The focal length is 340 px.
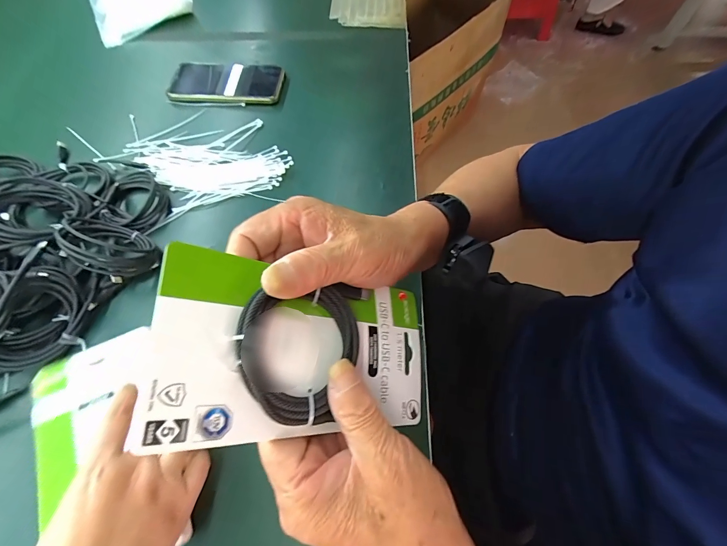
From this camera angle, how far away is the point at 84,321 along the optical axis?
33.9 cm

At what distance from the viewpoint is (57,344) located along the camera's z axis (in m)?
0.322

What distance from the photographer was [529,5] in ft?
5.543

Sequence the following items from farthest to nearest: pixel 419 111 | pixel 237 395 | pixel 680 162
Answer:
pixel 419 111 > pixel 680 162 > pixel 237 395

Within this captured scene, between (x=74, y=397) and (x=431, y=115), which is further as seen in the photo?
(x=431, y=115)

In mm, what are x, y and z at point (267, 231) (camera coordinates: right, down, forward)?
(-59, -25, 206)

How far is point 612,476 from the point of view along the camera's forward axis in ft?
0.794

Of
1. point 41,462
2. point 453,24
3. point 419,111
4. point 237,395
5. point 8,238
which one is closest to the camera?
point 237,395

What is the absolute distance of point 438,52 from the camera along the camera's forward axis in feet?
3.272

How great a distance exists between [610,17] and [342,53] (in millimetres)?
2008

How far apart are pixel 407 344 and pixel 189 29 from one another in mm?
653

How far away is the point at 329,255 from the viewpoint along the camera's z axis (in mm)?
195

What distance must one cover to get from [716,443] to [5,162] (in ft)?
2.350

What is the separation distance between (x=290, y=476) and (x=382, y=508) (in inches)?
1.90

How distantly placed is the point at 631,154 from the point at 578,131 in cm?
7.7

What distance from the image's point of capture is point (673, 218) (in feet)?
0.735

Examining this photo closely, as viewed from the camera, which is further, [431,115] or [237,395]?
[431,115]

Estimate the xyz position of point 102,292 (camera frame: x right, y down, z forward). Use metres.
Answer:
(-0.268, 0.020, 0.347)

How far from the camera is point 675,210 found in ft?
0.731

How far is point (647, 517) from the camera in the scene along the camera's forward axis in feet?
0.689

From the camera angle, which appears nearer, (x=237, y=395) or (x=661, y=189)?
(x=237, y=395)

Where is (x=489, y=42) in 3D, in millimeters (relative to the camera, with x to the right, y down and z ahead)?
(444, -810, 1185)

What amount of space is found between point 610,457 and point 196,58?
0.712 m
